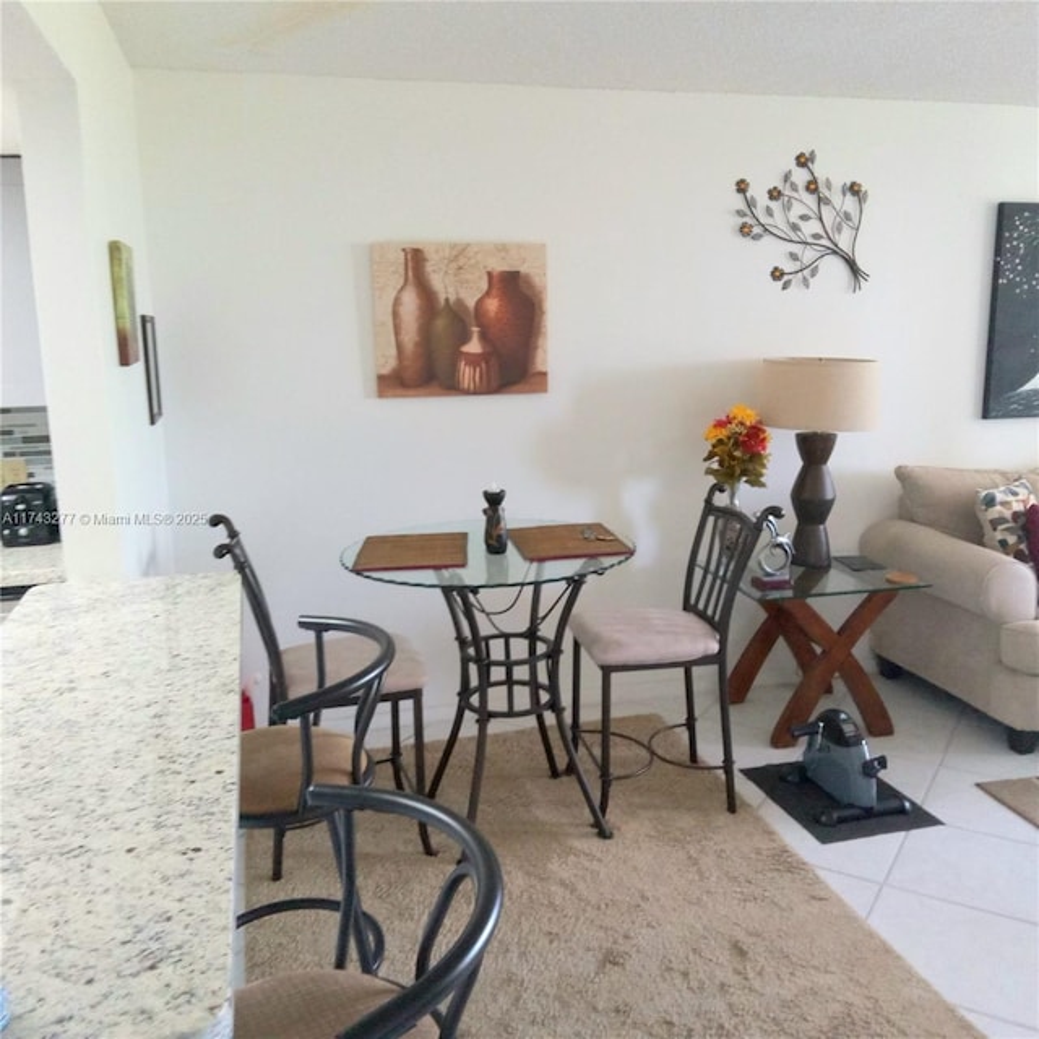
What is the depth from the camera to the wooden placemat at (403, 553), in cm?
273.2
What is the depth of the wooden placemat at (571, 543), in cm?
281.4
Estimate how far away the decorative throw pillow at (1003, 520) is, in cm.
340.8
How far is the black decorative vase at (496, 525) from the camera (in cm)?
276.6
